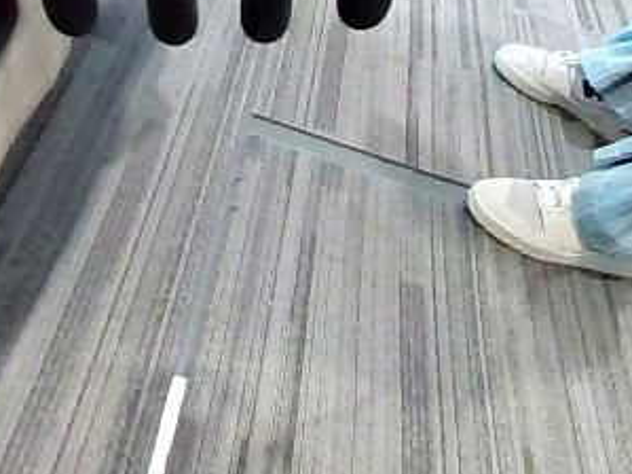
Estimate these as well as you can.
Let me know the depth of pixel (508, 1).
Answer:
That's 125.0 cm.
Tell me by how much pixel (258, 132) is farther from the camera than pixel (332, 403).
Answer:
About 18.2 cm.
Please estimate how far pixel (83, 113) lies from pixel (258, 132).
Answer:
It's about 21.4 cm.
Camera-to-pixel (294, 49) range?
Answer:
Around 94.8 cm.
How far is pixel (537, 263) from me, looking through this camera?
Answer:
About 84.1 cm.
